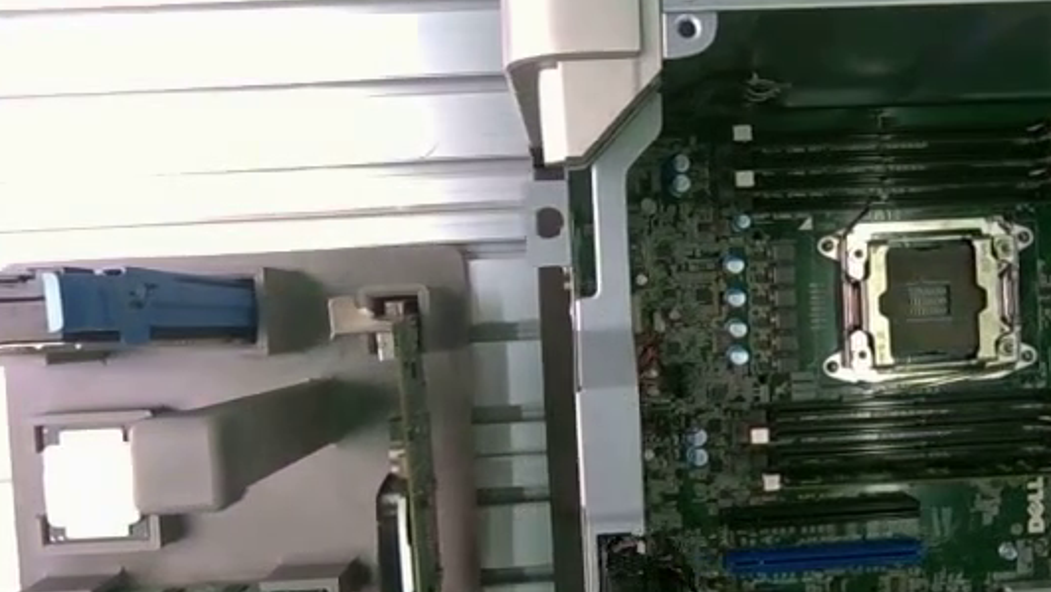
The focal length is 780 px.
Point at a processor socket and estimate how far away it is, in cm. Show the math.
Location: (931, 299)
Edges: (842, 305), (1018, 298)
Size in pixels = √((1018 - 842)² + (305 - 298)²) = 176 px
True size ≈ 8.3 cm
Distance from the camera = focal length × true size / size in pixels = 780 × 8.3 / 176 = 36.8 cm
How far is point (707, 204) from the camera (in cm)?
35.6
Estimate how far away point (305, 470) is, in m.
0.372
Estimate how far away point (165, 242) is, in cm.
37.1
